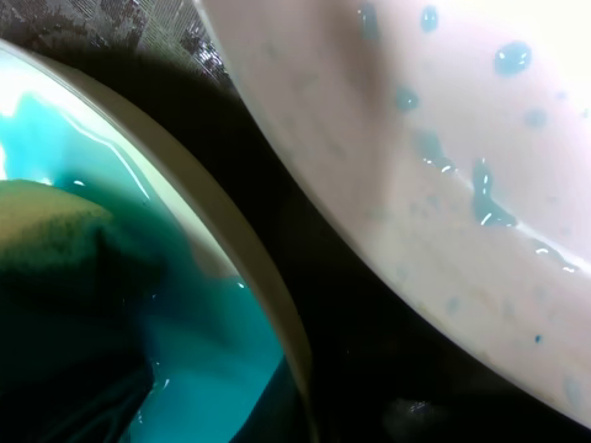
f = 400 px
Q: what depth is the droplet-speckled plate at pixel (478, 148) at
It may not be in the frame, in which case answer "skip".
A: 0.060 m
